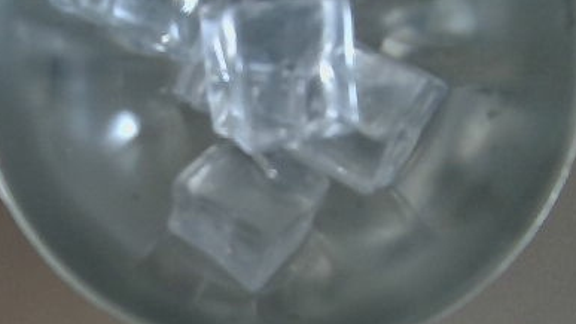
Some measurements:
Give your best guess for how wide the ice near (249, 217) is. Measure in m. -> It measures about 0.019 metres.
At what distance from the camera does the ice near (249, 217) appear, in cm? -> The depth is 9.8 centimetres.
